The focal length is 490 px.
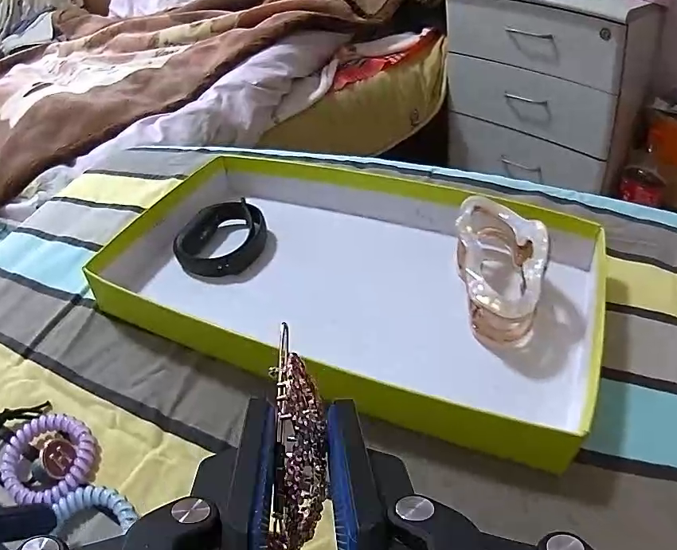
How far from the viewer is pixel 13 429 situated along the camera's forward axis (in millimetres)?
216

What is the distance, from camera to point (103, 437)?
0.701 feet

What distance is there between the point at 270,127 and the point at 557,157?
0.582 m

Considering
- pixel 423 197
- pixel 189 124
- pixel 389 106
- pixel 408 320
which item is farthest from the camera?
pixel 389 106

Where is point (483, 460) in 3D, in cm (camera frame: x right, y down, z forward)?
(6.4, 7.9, 19.5)

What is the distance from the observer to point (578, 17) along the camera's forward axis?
725mm

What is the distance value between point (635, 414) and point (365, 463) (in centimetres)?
18.1

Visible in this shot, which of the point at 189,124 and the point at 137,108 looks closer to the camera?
the point at 189,124

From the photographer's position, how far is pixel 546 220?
27.8 centimetres

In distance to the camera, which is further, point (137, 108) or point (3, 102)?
point (3, 102)

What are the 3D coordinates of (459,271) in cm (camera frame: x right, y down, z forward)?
(7.0, -0.2, 27.9)

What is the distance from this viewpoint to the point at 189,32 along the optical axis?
3.586ft

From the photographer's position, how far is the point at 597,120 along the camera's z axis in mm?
814

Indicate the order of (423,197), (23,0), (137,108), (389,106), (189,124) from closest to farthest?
(423,197)
(189,124)
(137,108)
(389,106)
(23,0)

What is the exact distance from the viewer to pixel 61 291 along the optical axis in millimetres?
303

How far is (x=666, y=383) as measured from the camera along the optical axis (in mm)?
212

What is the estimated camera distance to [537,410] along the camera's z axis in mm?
210

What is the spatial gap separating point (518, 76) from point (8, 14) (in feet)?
8.250

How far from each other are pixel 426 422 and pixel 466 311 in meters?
0.083

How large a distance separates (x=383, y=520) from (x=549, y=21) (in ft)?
3.112

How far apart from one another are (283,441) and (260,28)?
0.927m

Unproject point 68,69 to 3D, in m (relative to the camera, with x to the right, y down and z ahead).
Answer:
(-0.727, -0.574, 1.115)

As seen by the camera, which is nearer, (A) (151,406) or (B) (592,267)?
(A) (151,406)
